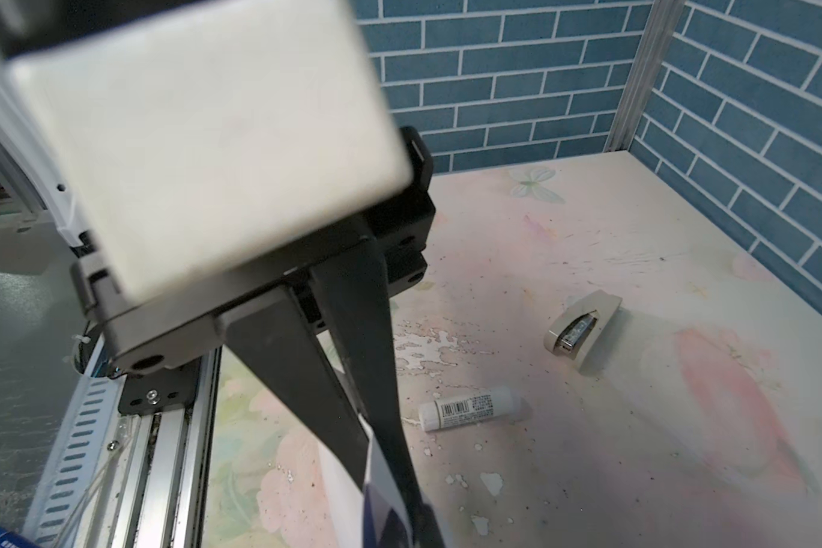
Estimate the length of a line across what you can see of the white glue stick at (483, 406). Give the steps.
True span ~ 10.4 cm
Edge pixels: (418, 418), (521, 400)
Apparent span = sqrt((521 - 418)**2 + (418 - 400)**2) = 105 px
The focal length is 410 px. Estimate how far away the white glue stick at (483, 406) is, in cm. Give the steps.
Depth = focal length * true span / apparent span = 410 * 10.4 / 105 = 40.6 cm
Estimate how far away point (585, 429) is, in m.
0.40
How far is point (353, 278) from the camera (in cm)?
10.8
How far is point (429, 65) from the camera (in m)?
0.65
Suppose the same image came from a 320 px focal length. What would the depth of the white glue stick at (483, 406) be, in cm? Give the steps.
Depth = focal length * true span / apparent span = 320 * 10.4 / 105 = 31.7 cm
